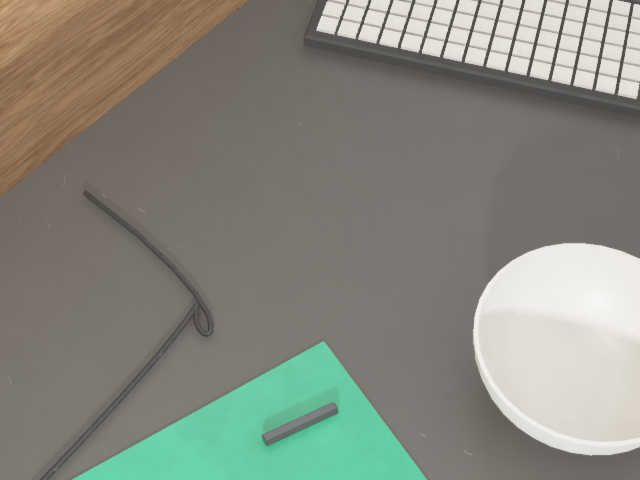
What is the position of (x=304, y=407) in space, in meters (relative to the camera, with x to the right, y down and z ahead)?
(-0.011, 0.121, 0.894)

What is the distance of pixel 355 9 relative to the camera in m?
1.10

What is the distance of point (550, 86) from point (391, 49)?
0.14 metres

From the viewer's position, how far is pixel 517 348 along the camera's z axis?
0.92 metres

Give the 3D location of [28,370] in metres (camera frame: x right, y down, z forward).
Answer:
(-0.213, 0.096, 0.909)

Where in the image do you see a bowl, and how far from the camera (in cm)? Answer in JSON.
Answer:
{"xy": [565, 346], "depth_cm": 92.6}

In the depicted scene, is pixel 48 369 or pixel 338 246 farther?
pixel 338 246

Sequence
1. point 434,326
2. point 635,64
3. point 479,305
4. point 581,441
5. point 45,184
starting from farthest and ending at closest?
1. point 635,64
2. point 45,184
3. point 434,326
4. point 479,305
5. point 581,441

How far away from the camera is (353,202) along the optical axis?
1.00 meters

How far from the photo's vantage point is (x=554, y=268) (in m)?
0.92

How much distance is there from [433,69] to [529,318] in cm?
26.4

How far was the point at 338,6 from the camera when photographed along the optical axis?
1.11 metres

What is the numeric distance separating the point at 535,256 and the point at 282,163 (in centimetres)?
23.7

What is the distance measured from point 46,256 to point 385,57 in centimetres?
34.1

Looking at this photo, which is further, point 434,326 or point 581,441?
point 434,326

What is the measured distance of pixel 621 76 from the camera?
106.6cm

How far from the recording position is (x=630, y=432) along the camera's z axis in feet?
2.86

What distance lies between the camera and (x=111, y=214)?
3.228 feet
